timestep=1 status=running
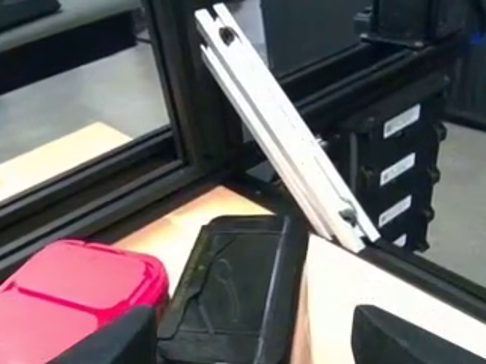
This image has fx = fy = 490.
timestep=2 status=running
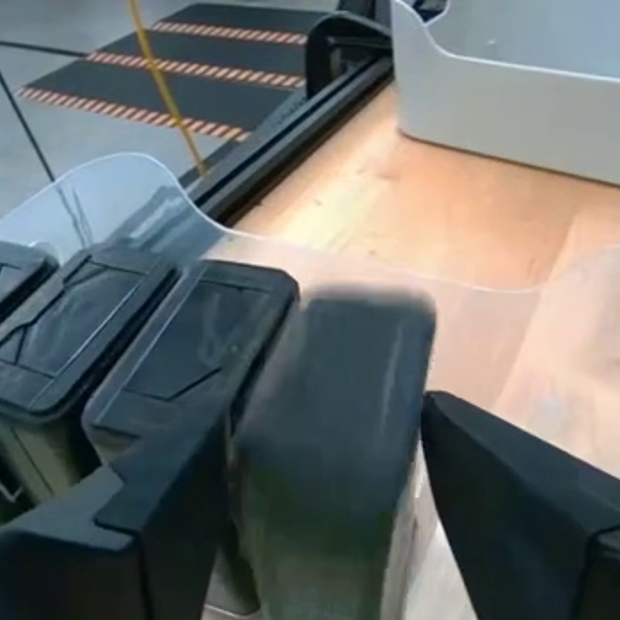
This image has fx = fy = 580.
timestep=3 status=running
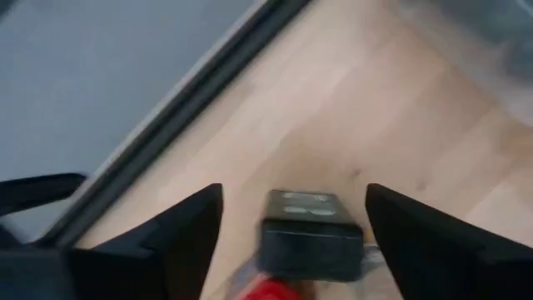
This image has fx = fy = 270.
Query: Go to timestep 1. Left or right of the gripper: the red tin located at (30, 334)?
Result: Left.
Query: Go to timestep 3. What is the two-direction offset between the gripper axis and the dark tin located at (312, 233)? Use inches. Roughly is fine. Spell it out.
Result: Right: zero inches and down: one inch.
